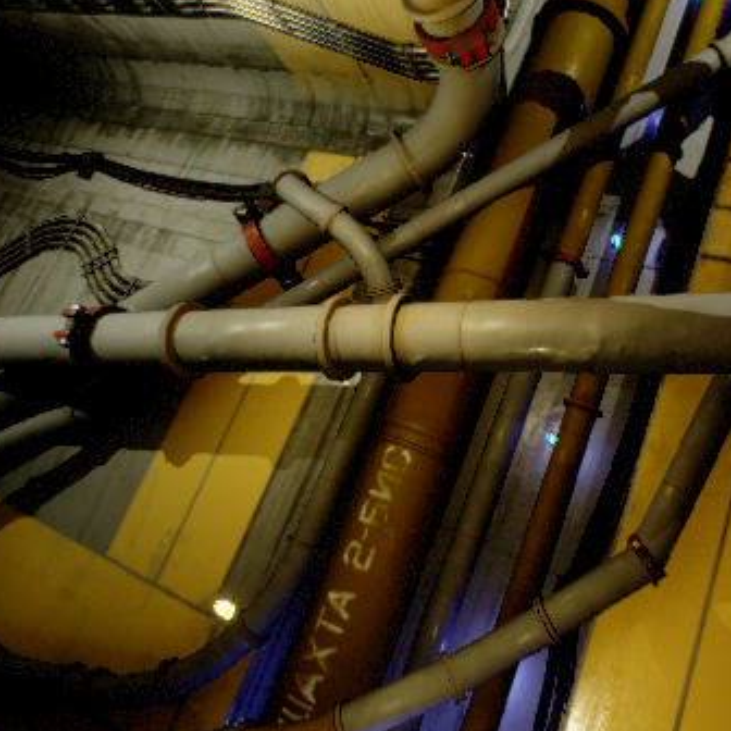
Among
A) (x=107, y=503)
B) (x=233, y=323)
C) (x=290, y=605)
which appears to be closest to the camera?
(x=233, y=323)

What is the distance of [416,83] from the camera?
6714mm

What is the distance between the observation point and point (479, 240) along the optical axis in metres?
5.94

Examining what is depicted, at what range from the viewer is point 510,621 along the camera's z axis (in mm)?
4788

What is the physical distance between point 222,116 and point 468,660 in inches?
261

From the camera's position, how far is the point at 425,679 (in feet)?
15.5

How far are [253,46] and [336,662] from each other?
237 inches

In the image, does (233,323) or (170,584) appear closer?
(233,323)

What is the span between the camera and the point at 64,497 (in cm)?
743

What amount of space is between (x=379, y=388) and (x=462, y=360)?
4.58ft

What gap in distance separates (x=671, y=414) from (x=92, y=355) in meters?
4.74

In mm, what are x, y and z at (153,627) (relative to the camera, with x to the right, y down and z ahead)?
(-1731, 2171, 6454)

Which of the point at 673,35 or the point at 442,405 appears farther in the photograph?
the point at 673,35

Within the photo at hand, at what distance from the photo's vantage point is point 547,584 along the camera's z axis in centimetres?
549

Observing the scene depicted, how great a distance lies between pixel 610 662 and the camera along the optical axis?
4.72m

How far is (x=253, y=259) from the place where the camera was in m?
6.52

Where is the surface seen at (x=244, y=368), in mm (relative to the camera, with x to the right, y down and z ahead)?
(-906, -6, 5670)

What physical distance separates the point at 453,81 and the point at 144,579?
5.07 m

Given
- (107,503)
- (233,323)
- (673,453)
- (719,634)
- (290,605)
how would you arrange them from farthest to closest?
(107,503) > (290,605) > (233,323) > (673,453) > (719,634)

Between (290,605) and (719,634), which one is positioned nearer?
(719,634)

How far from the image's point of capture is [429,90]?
22.0 ft

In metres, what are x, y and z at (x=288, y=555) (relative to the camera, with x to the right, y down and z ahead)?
(-0.56, 1.46, 5.79)

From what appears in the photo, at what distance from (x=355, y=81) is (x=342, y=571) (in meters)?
4.82
